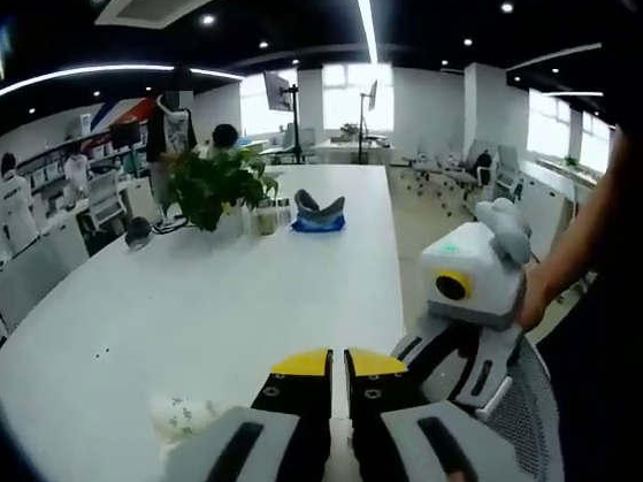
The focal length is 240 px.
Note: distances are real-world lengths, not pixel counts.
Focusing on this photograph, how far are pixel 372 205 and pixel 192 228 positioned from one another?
0.765 m

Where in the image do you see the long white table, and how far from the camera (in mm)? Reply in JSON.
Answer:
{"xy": [192, 304], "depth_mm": 506}

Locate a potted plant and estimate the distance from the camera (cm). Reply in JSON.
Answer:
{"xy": [215, 182], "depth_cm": 67.7}

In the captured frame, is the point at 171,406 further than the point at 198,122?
No

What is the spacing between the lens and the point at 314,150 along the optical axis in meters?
3.582

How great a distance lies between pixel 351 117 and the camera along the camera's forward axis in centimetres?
505.7

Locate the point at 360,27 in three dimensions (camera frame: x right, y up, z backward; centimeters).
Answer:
(63.7, 384.9, -307.8)

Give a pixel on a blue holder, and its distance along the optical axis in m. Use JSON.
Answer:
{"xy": [319, 215], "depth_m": 0.791}

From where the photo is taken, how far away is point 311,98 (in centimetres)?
508.1

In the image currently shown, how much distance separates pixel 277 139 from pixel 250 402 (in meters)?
5.835

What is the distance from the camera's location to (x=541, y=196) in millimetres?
1681

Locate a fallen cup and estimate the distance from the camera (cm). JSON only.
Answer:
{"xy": [181, 415], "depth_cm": 21.8}

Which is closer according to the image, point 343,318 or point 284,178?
point 343,318

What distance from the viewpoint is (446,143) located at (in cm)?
470.2

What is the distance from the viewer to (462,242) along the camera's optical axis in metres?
0.139

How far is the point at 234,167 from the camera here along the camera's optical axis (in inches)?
28.15

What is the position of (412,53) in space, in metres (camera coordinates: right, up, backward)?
(2.014, 4.286, -4.052)

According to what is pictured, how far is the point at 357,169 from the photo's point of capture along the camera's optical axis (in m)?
1.709

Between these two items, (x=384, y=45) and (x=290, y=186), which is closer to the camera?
(x=290, y=186)

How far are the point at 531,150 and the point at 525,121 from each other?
66.4 cm

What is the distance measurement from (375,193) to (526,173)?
2200mm
